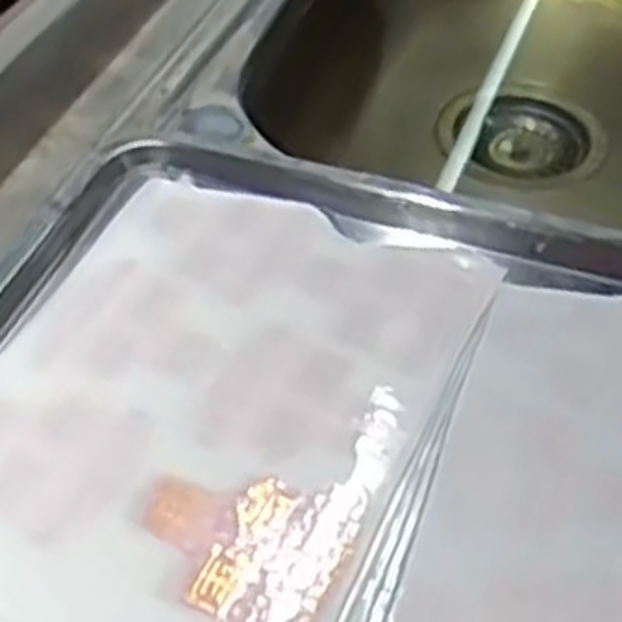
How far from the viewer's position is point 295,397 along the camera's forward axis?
1.570ft

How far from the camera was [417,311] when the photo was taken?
0.516m

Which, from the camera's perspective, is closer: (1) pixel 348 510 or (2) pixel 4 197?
(1) pixel 348 510

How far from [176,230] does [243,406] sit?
106 mm

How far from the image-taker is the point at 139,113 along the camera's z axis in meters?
0.616

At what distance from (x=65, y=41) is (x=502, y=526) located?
381mm

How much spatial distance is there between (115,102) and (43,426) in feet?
0.944

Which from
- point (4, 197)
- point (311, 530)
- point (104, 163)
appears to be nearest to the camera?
point (311, 530)

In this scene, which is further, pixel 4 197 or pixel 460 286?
pixel 4 197

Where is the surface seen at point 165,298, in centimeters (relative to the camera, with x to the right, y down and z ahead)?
(-6.4, -0.5, 51.1)

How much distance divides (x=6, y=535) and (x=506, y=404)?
203mm

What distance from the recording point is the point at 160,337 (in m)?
0.497

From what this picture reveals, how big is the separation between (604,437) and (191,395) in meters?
0.161

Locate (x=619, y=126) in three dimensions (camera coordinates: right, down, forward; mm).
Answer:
(226, -138, 881)

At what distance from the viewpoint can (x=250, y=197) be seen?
56.2cm

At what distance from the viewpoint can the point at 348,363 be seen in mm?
496

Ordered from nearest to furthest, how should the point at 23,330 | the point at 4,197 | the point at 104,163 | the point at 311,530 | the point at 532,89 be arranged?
the point at 311,530, the point at 23,330, the point at 104,163, the point at 4,197, the point at 532,89

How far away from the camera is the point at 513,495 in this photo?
45.6cm

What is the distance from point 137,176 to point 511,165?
27.4cm

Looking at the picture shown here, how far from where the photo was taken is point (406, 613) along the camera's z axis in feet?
1.361

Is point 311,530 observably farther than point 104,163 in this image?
No

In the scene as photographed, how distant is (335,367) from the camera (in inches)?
19.45

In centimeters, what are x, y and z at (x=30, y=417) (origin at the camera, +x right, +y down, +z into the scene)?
(-11.2, 4.3, 46.2)
